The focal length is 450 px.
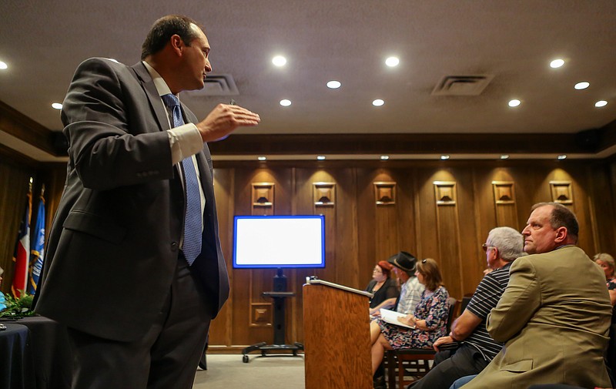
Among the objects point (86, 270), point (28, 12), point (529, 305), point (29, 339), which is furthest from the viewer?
point (28, 12)

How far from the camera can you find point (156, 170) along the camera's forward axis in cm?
90

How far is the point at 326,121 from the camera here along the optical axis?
611 cm

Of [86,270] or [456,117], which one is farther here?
[456,117]

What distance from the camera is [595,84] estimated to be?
16.4ft

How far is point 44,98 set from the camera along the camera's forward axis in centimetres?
516

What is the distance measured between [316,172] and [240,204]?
4.16ft

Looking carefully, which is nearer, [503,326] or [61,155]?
[503,326]

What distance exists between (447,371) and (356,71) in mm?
3199

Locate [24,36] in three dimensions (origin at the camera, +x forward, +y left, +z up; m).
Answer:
(3.87, 2.47, 1.37)

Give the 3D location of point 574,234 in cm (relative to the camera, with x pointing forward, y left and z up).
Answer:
(182, -109, -16)

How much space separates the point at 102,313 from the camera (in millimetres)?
851

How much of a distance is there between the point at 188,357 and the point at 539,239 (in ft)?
4.89

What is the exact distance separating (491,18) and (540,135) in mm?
3619

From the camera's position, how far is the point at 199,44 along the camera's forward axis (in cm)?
121

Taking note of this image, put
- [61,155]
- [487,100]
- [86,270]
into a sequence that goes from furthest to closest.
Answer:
1. [61,155]
2. [487,100]
3. [86,270]

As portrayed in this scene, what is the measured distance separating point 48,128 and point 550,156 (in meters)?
7.39

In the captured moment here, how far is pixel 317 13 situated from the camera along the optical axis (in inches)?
142

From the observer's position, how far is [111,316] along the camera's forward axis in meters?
0.85

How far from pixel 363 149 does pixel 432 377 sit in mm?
4610

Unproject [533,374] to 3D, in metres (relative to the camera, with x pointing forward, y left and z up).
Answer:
(1.54, -0.78, -0.62)

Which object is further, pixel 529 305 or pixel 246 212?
pixel 246 212

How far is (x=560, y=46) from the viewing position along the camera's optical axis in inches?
164
